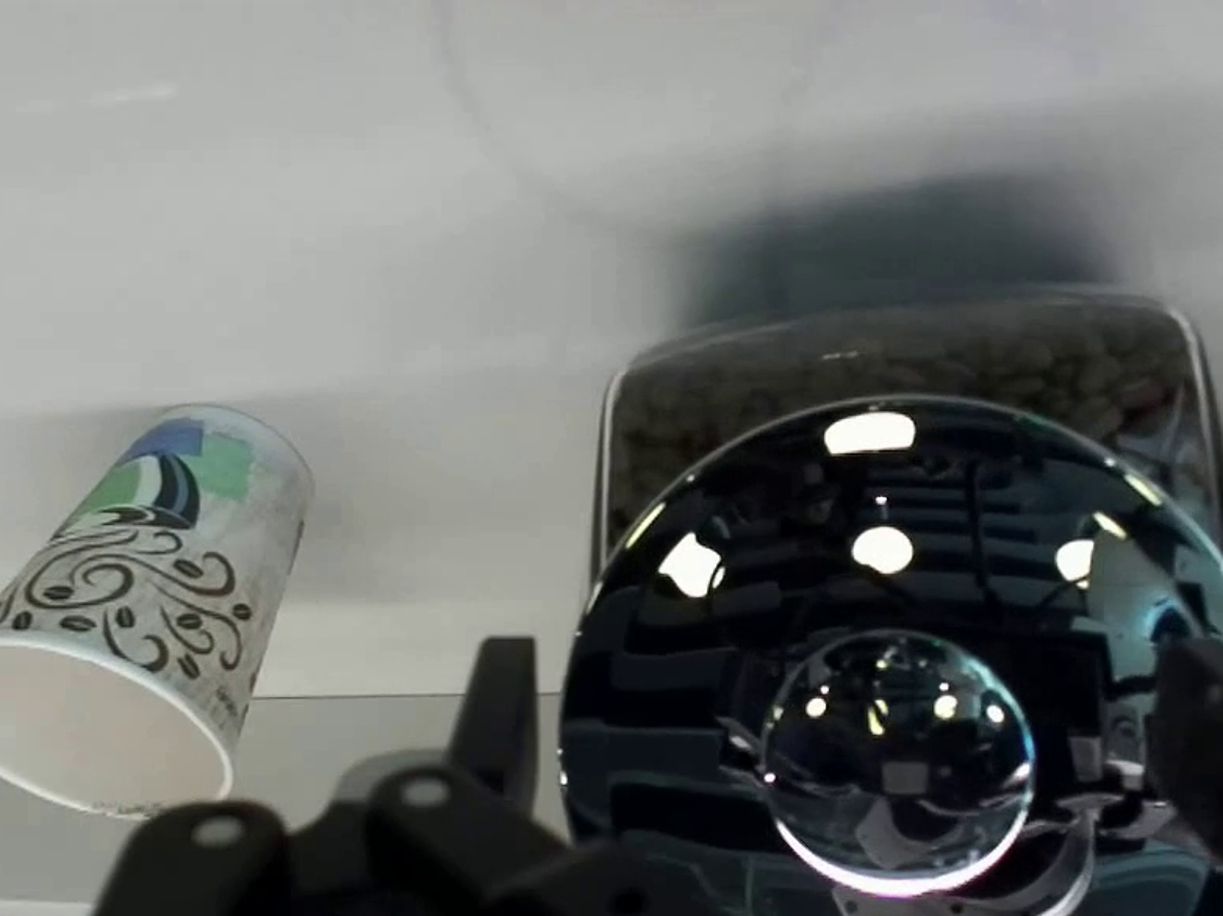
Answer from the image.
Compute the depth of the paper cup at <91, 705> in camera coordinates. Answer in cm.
Its depth is about 34.8 cm.
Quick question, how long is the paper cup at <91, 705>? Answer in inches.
About 5.1 in, I think.
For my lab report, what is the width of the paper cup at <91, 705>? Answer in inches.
Something like 2.9 in.
